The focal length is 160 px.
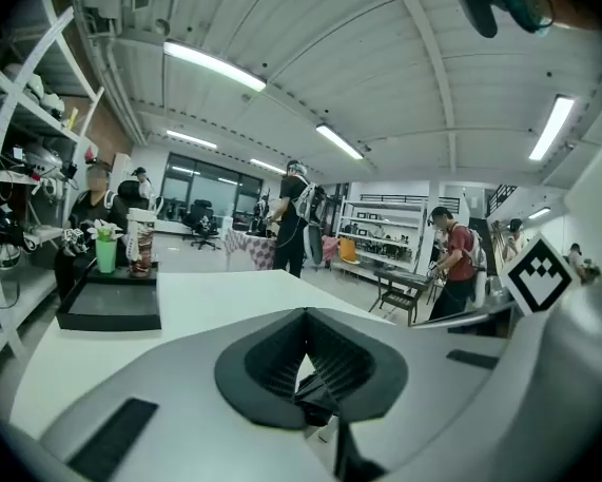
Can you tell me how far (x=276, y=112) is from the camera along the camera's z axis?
2277mm

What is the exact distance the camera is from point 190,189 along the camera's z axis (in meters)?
3.810

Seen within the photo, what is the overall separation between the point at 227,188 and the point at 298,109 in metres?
3.339

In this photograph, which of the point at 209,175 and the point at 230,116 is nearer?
the point at 230,116

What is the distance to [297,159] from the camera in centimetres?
428.6

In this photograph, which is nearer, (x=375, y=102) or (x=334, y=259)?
(x=375, y=102)

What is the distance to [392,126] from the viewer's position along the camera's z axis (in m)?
1.978

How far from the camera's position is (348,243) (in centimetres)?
337.8

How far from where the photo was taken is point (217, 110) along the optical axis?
2.266m

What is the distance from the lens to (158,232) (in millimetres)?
3681

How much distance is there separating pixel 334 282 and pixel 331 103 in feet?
10.320

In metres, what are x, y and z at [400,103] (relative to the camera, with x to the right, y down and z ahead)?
(1.341, -1.824, 1.486)

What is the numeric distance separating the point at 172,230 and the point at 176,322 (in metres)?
5.046

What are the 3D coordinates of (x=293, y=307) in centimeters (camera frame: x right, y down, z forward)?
(-2.3, 20.9, 48.1)

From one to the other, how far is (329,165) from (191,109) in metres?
3.652

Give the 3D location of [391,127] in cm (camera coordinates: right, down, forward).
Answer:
(148.6, -184.0, 201.3)

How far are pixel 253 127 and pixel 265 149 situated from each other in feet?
2.895

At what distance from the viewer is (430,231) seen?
3.004 meters

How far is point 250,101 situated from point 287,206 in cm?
211.8

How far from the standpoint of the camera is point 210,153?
3.865 metres

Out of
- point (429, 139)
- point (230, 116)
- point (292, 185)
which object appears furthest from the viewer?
point (230, 116)

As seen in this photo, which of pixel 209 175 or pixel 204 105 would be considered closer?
pixel 204 105

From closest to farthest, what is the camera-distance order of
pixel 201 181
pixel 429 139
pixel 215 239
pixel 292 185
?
pixel 292 185, pixel 429 139, pixel 201 181, pixel 215 239
